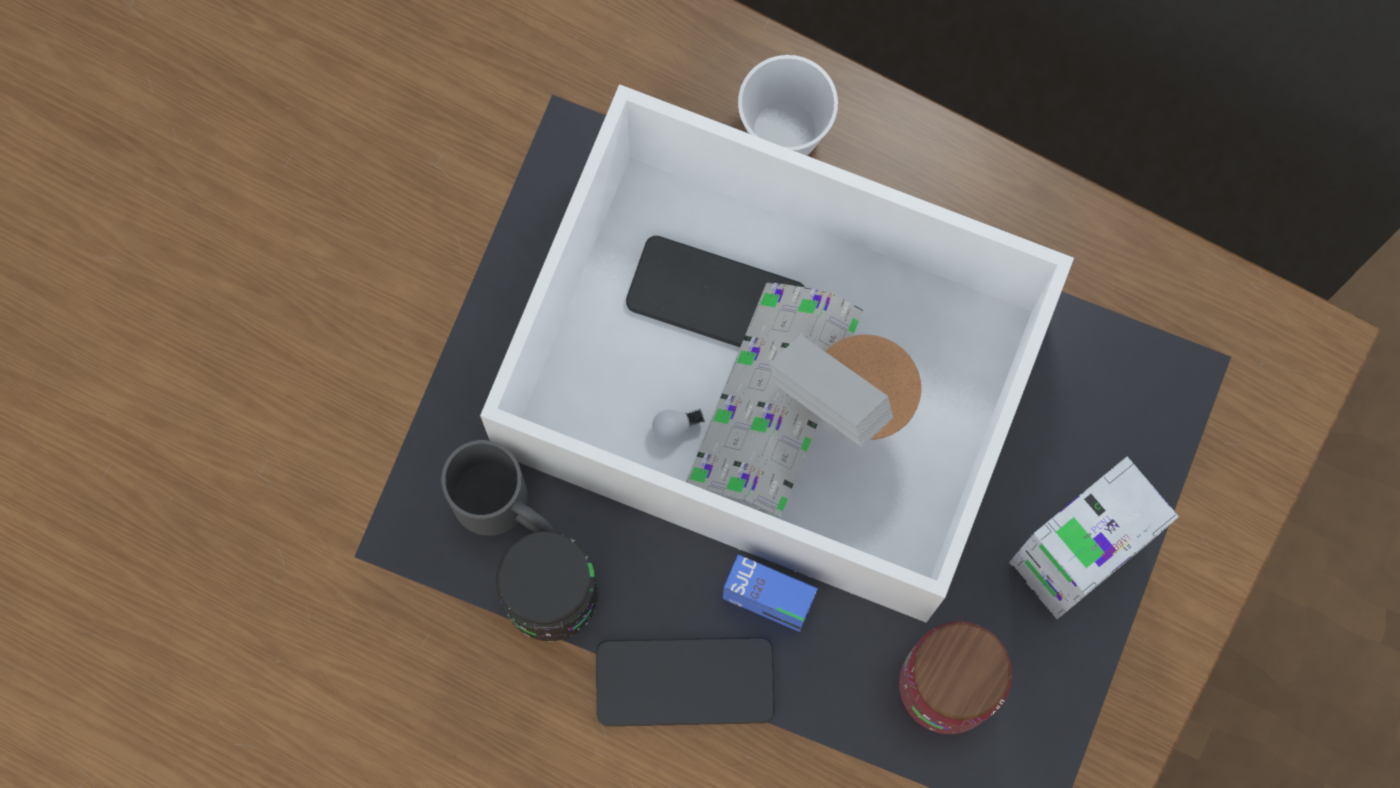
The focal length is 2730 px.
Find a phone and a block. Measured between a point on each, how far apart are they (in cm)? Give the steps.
Phone: at (698, 289), depth ≈ 238.7 cm
Block: at (831, 390), depth ≈ 221.7 cm
Difference across the image ≈ 14.0 cm
Depth difference = 238.7 − 221.7 = 17.0 cm
Straight-line distance = √(difference across the image² + depth difference²) = √(14.0² + 17.0²) = 22.0 cm
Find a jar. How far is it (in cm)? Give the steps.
Pixel: (955, 677)
Opposite edges: (919, 642), (991, 714)
Size in pixels = √((991 − 919)² + (714 − 642)²) = 102 px
Real size ≈ 8.2 cm
Depth = focal length × real size ÷ size in pixels = 2730 × 8.2 ÷ 102 = 219.5 cm
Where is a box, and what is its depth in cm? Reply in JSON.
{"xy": [760, 413], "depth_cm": 229.3}
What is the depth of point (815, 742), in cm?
232.1
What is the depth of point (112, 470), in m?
2.364
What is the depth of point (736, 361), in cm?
234.7
